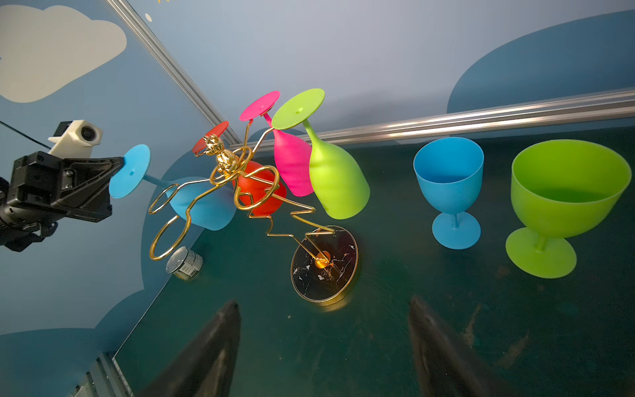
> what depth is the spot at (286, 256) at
0.543 m
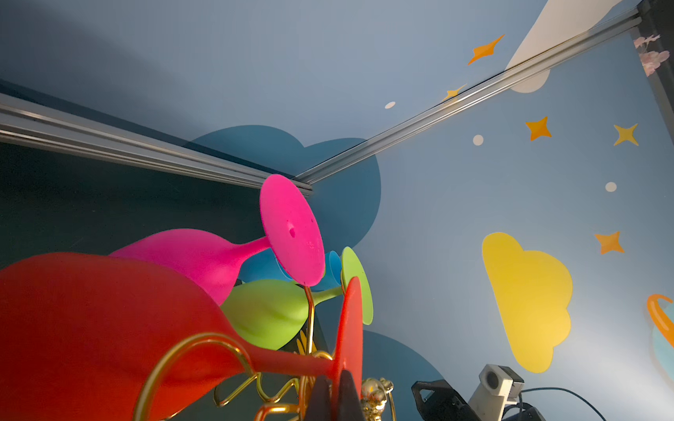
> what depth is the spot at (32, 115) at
0.258 m
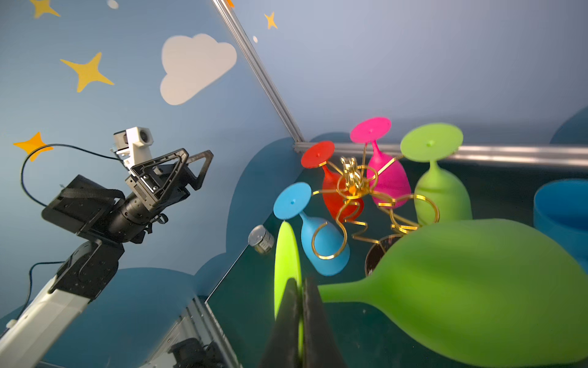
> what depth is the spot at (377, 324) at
0.436 m
